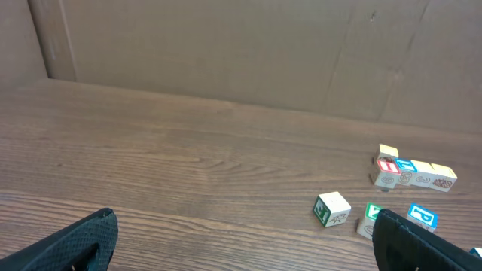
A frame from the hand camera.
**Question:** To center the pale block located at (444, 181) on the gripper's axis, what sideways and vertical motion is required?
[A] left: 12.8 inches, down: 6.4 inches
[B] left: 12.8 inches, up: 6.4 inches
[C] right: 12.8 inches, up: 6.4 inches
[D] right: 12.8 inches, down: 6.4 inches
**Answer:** D

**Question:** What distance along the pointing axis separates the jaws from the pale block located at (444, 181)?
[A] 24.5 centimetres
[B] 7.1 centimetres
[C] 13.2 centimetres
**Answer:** A

